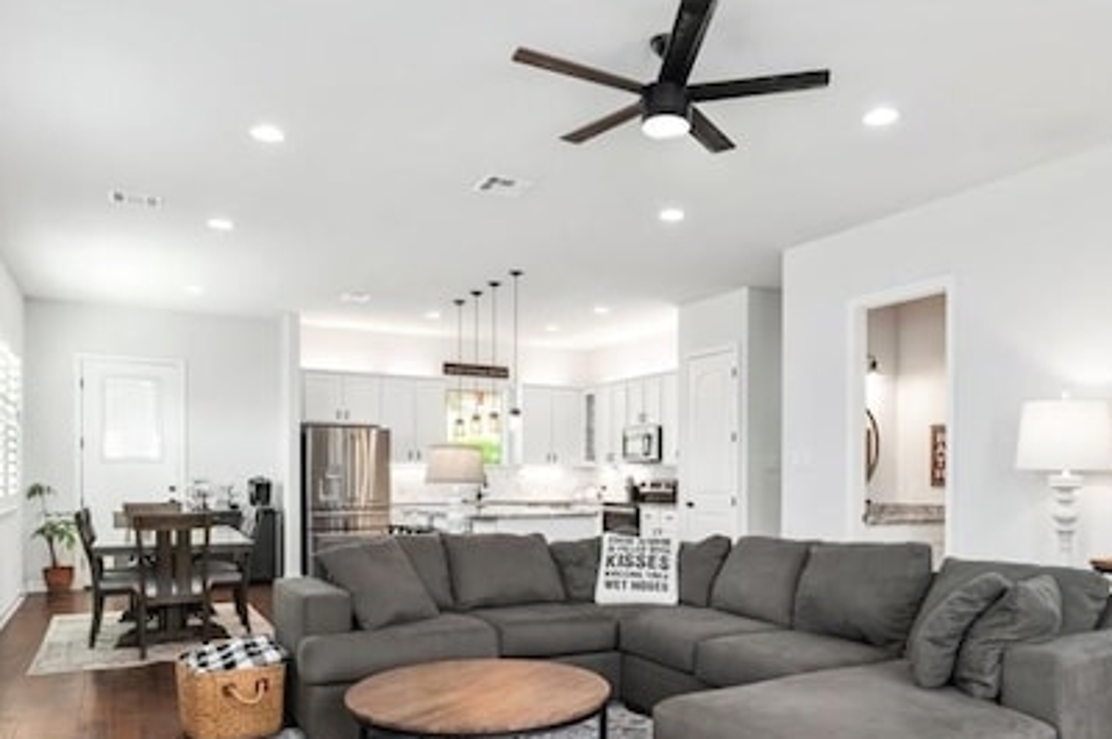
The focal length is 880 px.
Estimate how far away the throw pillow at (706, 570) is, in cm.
464.1
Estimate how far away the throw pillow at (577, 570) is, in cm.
474.6
